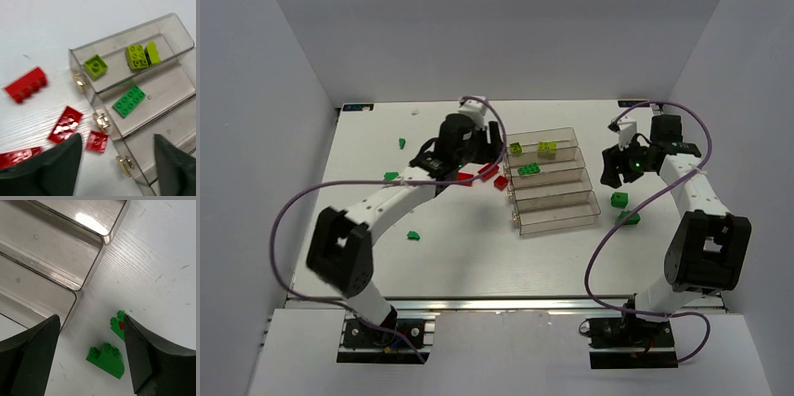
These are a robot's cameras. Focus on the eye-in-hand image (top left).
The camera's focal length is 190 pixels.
The side of the gripper that the containers at [166, 38] is on is the right.
The horizontal offset in the image from the tool tip to the green plate at [129, 100] is 1.4 cm to the right.
Measured along the approach axis, the fingertips are short of the green plate at [129, 100] by 16.4 cm.
For the fingertips to be even with the containers at [166, 38], the arm must advance 31.9 cm.
